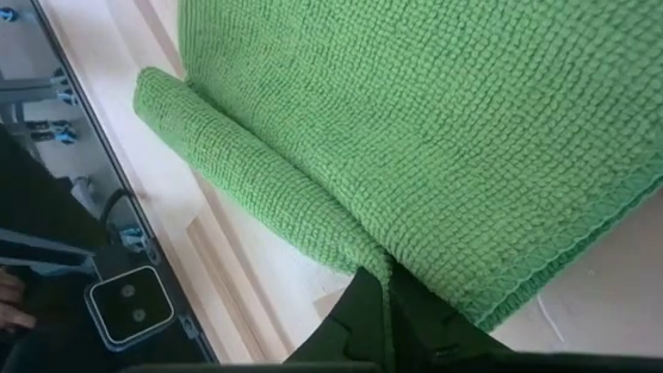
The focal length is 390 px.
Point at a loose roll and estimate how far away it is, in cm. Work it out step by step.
Pixel: (240, 154)
Edges: (241, 204), (279, 155)
Apparent span = sqrt((279 - 241)^2 + (204 - 155)^2) = 62 px
Actual span ≈ 2.1 cm
Depth = focal length * actual span / apparent span = 390 * 2.1 / 62 = 13.2 cm
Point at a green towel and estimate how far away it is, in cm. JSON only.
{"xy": [466, 130], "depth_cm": 9.6}
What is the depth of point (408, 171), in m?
0.104
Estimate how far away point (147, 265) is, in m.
0.281
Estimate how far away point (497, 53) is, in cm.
8.7
